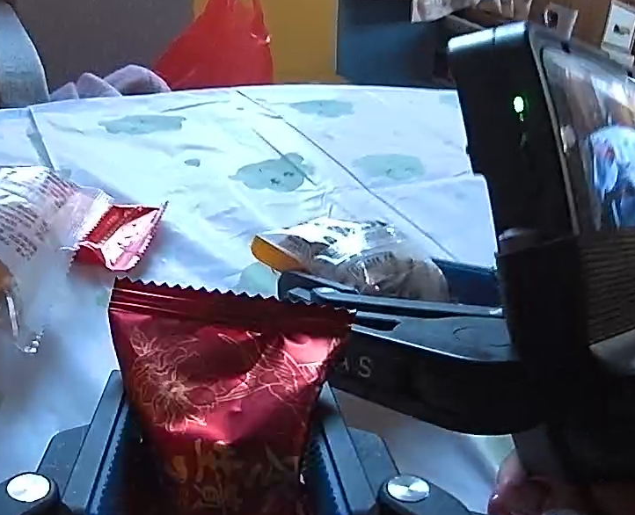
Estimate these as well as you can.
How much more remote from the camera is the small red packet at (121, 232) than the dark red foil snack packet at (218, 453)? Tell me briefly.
7.1 inches, approximately.

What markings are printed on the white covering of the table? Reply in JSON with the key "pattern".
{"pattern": "green cloud-like shapes"}

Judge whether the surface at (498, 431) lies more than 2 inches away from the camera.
yes

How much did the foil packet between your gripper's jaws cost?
Can't tell from the photo.

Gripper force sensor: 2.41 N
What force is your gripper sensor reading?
My gripper force sensor reads 2.41 N.

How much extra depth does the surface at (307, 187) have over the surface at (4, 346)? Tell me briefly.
Close to 6.6 inches.

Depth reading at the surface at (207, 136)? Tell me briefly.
The camera is 16.1 inches from the surface at (207, 136).

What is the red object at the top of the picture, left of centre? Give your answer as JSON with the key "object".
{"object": "plastic bag"}

